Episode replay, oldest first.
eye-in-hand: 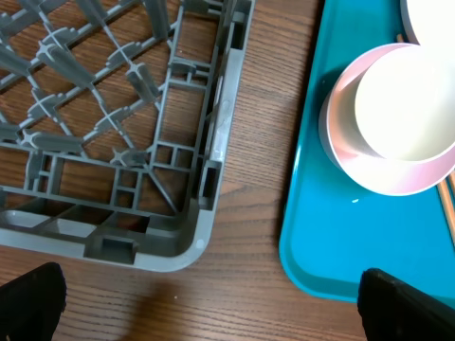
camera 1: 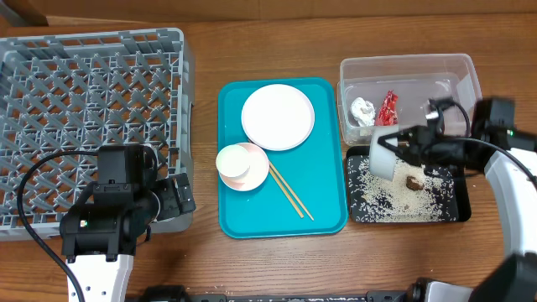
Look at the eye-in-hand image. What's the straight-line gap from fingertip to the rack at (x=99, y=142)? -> 214 millimeters.
